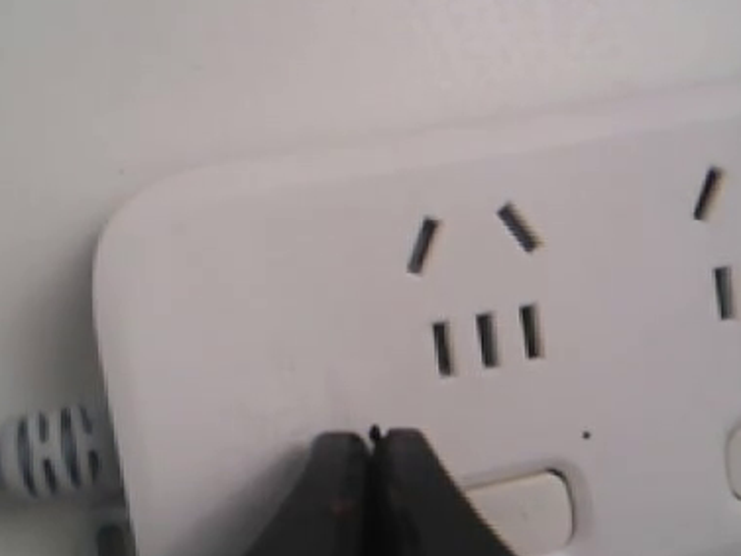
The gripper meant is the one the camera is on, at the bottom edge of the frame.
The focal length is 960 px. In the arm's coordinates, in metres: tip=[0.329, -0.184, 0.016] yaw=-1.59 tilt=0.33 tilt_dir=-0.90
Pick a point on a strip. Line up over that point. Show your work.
Strip: pixel (323, 311)
Where the gripper would land: (314, 460)
Offset right in the picture ≈ -0.004 m
Offset up in the picture ≈ 0.028 m
Picture right, in the arm's axes = (cos(yaw), sin(yaw)) = (cos(-1.59), sin(-1.59)) = (-0.019, -1.000)
Picture up, in the arm's axes = (-sin(yaw), cos(yaw)) = (1.000, -0.019)
Move = offset right × picture right + offset up × picture up = -0.004 × (-0.019, -1.000) + 0.028 × (1.000, -0.019) = (0.028, 0.003) m
New position = tip + move = (0.329, -0.184) + (0.028, 0.003) = (0.357, -0.181) m
Distance to move = √(0.028² + 0.003²) = 0.028 m
Lined up to begin with (within 0.02 m)? 0.028 ≥ 0.02, so no
